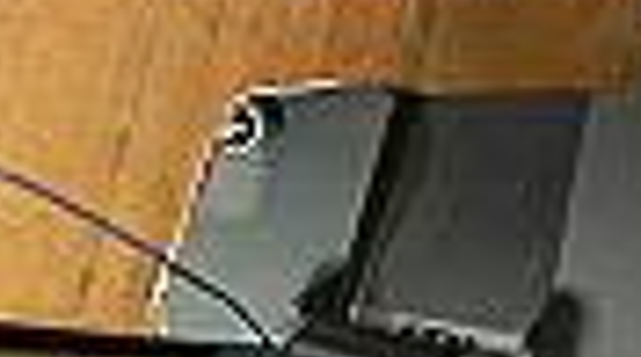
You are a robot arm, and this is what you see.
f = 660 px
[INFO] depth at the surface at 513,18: 35in
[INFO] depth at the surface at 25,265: 55in
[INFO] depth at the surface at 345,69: 41in
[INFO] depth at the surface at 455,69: 36in
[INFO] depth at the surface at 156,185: 48in
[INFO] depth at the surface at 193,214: 29in
